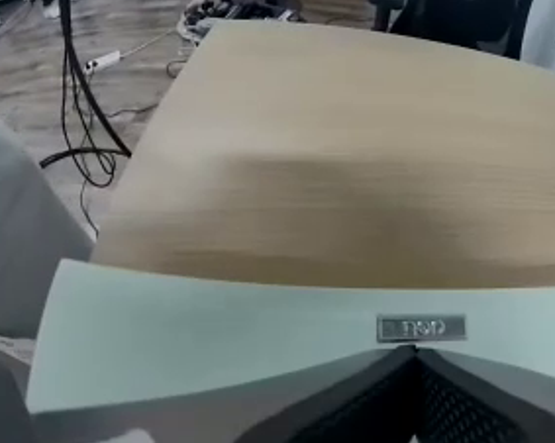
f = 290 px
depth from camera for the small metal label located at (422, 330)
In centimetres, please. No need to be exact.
11

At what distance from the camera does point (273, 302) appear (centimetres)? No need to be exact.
13

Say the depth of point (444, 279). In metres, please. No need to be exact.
0.16

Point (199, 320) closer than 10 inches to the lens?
yes

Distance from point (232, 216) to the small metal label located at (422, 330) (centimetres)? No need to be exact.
14

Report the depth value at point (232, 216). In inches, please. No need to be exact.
8

